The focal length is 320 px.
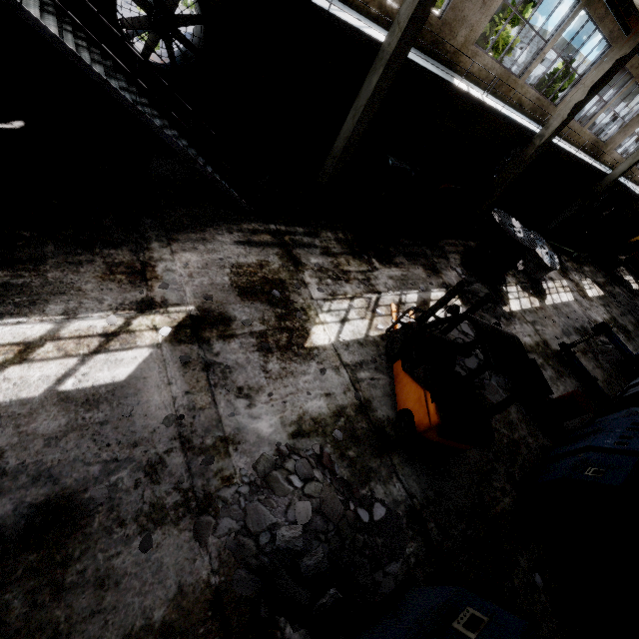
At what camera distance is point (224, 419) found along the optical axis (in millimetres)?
4938

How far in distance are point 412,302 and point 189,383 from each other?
21.2 ft

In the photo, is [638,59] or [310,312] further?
[638,59]

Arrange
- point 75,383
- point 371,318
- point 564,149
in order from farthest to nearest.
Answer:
point 564,149
point 371,318
point 75,383

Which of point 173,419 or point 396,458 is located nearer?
point 173,419

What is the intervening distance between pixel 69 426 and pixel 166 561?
6.68 ft

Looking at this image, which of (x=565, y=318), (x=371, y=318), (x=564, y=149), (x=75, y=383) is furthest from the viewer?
(x=564, y=149)

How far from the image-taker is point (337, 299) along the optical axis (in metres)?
7.80

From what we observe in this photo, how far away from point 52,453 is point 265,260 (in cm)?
510

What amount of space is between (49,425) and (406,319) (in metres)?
7.41

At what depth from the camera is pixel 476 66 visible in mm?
12266

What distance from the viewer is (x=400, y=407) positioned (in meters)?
6.23

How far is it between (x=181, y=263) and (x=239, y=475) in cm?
411

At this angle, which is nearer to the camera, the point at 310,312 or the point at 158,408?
the point at 158,408

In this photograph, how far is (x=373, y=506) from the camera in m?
5.17

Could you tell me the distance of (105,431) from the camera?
13.7 feet

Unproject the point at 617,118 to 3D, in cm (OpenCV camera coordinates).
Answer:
(5539, -3739, 5938)

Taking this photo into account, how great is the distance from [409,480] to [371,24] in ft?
38.8

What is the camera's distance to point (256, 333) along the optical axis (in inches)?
242

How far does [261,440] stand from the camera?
5.00 metres

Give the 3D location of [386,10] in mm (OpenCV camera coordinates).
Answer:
(2001, -9173, 9484)

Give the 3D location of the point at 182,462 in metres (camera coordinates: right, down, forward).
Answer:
(-1.87, 1.95, 4.36)

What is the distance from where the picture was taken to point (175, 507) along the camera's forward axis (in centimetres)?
404
